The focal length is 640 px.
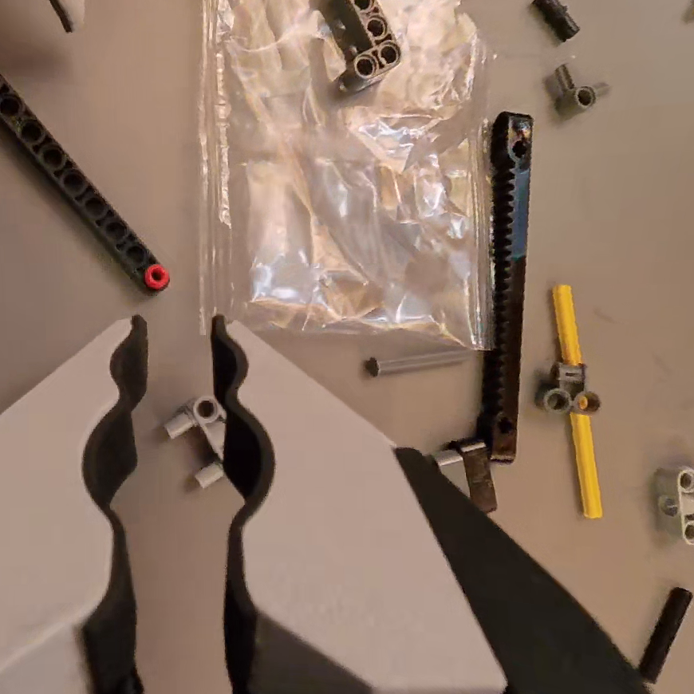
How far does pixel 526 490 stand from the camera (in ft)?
0.706

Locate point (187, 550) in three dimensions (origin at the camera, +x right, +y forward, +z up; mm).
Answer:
(-45, 170, -57)

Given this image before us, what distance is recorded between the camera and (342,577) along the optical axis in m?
0.075

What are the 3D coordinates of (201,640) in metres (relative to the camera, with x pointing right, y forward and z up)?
(-0.041, 0.170, -0.082)

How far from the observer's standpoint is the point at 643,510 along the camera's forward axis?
0.232 metres

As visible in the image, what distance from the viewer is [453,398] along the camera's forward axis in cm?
20.7

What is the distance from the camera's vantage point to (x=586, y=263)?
0.749 ft

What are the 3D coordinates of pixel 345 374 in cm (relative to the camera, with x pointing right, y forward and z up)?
(-0.3, 19.2, -0.9)

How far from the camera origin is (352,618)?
0.232 ft

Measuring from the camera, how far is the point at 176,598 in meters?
0.167

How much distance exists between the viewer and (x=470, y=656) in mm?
70

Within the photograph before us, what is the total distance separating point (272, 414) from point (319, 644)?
4.1 centimetres

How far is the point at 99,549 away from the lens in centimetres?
7.1
